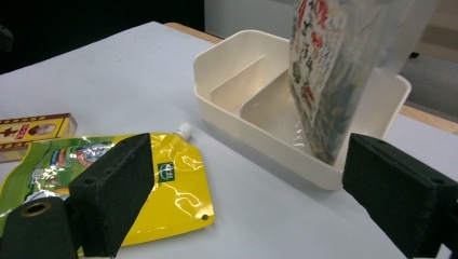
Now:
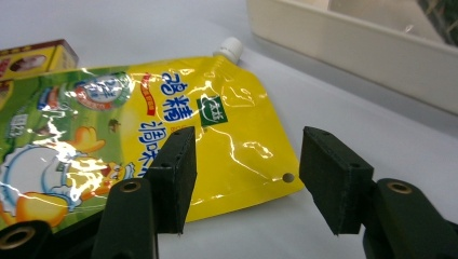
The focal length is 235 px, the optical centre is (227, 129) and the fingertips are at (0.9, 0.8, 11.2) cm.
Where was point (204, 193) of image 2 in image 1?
[153, 225]
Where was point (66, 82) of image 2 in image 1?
[70, 146]
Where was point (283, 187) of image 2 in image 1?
[201, 222]
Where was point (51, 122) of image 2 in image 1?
[58, 175]
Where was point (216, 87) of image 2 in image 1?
[171, 156]
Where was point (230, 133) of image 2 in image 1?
[176, 187]
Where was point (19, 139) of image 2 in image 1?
[36, 186]
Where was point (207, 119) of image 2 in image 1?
[163, 177]
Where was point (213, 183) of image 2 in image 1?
[159, 219]
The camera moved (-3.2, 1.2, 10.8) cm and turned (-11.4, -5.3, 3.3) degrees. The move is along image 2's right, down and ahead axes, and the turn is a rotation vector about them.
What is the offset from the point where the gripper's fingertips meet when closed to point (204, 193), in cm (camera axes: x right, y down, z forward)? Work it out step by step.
Same point in image 1: (153, 225)
Lens distortion: small
Without the rotation = (153, 225) rotated by (11.4, 5.3, -3.3) degrees = (184, 176)
Parallax in x = 184 - 204 = -20 px
Pixels from centre = 184 - 227 = -43 px
Depth = (focal length · move right - pixels from centre · move ahead) / parallax = (235 · (-3.2) - (-43) · 10.8) / (-20) = (-752 - (-464.4)) / (-20) = -287.6 / (-20) = 14.4 cm
Right of the camera = (x - centre x) · depth / focal length = (204 - 227) · 14.4 / 235 = -1.4 cm
Down from the camera = (y - centre y) · depth / focal length = (193 - 129) · 14.4 / 235 = 3.9 cm
Offset = (right, down, depth) - fingertips = (-1.4, 3.9, 14.4) - (0.9, 0.8, 11.2) = (-2.3, 3.1, 3.2) cm
Between the fingers? no
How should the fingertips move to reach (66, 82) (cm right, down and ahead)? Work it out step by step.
Same point in image 1: (70, 146)
Lens distortion: small
Without the rotation = (70, 146) rotated by (11.4, 5.3, -3.3) degrees = (99, 107)
Parallax in x = 99 - 66 = 33 px
Pixels from centre = 99 - 227 = -128 px
Depth = (focal length · move right - pixels from centre · move ahead) / parallax = (235 · (-3.2) - (-128) · 10.8) / 33 = (-752 - (-1382.4)) / 33 = 630.4 / 33 = 19.1 cm
Right of the camera ≈ -13.3 cm
Down from the camera ≈ -3.9 cm
Offset = (right, down, depth) - fingertips = (-13.3, -3.9, 19.1) - (0.9, 0.8, 11.2) = (-14.2, -4.7, 7.9) cm
Between the fingers? no
